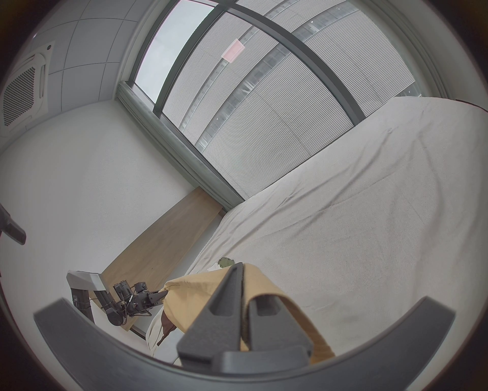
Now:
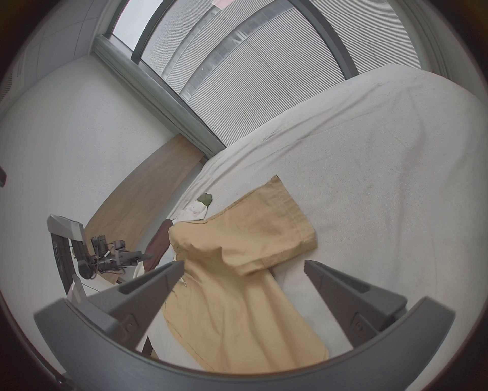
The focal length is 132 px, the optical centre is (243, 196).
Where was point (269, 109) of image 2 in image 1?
[283, 163]
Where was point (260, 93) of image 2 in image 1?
[274, 148]
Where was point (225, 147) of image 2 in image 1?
[243, 200]
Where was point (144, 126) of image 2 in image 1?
[165, 178]
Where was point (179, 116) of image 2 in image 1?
[199, 171]
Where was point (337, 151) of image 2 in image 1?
[360, 230]
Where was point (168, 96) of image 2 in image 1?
[188, 152]
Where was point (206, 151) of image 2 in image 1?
[224, 204]
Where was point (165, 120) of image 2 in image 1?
[186, 173]
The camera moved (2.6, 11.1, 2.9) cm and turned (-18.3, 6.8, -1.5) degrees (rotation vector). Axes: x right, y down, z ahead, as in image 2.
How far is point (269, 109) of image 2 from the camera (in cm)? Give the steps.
Match in image 1: (283, 163)
Lens distortion: too large to triangulate
Estimated depth ≈ 103.5 cm
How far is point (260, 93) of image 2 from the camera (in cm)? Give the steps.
Match in image 1: (274, 148)
Lens distortion: too large to triangulate
Estimated depth ≈ 96.0 cm
